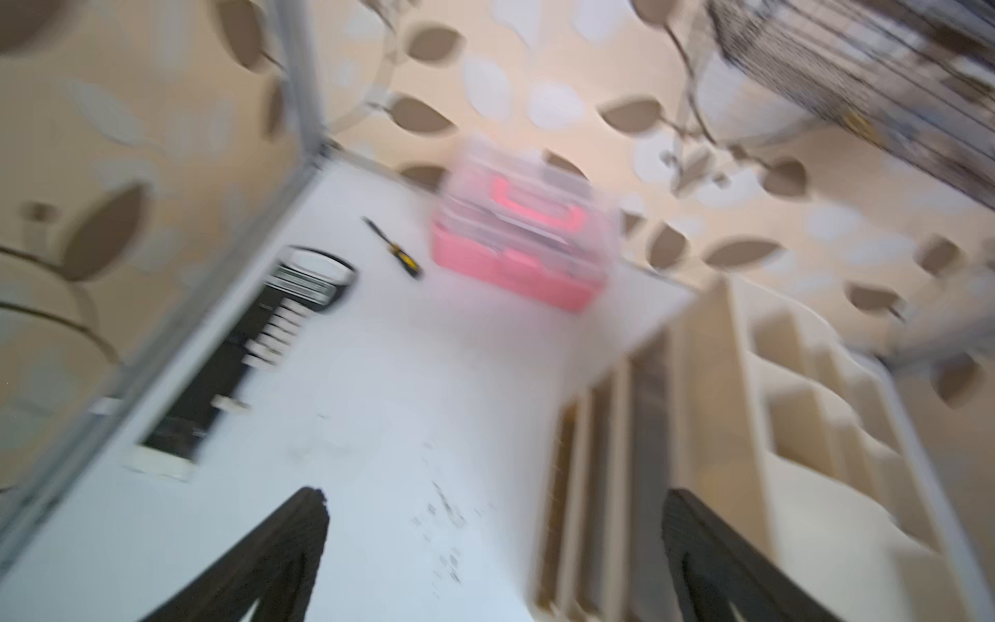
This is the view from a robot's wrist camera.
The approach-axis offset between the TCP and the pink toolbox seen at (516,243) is 0.40 m.
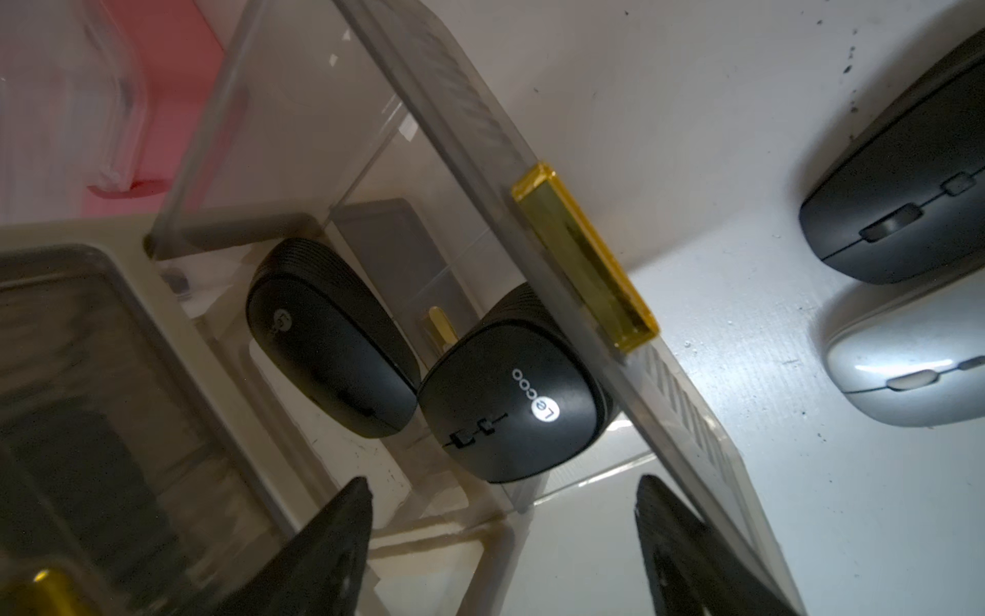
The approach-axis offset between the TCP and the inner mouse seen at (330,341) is 0.06 m.
